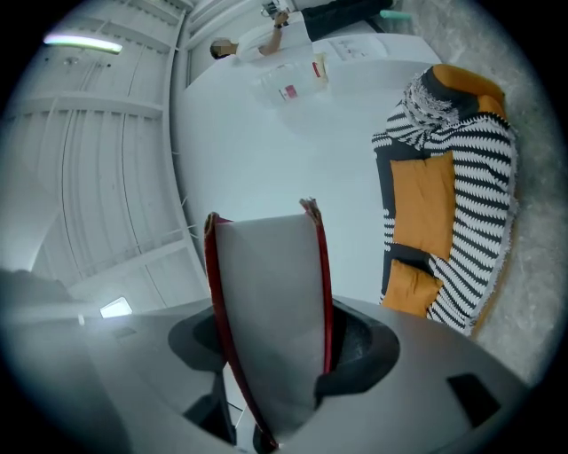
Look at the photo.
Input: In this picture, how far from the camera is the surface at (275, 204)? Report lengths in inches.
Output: About 44.0 in from the camera.
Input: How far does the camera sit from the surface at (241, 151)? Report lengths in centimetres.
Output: It's about 108.7 cm away.
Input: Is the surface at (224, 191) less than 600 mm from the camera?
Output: Nope.
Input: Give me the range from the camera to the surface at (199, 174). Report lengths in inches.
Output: It's roughly 52.4 in from the lens.
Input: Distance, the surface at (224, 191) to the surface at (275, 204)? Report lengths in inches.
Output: The distance is about 22.8 in.
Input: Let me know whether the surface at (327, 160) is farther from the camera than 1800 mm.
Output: Nope.
